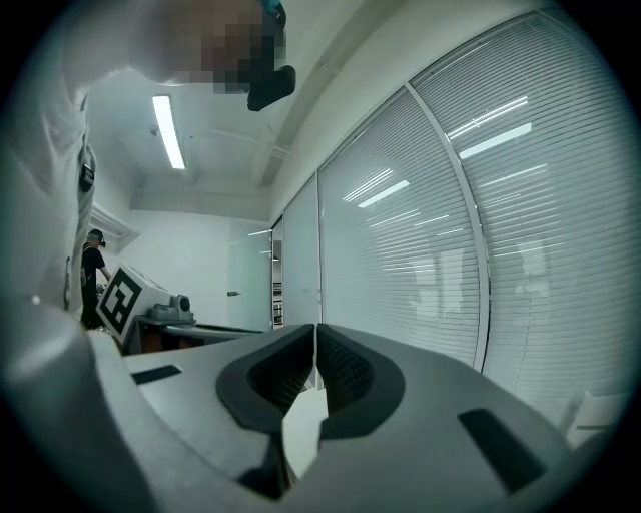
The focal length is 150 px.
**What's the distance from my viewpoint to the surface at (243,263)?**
The depth is 2882 mm.

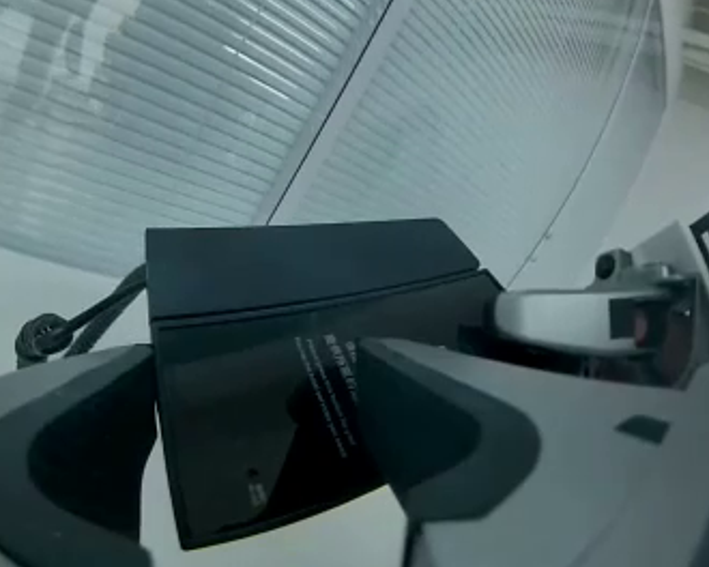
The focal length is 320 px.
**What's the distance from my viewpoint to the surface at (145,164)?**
The depth is 372 mm.

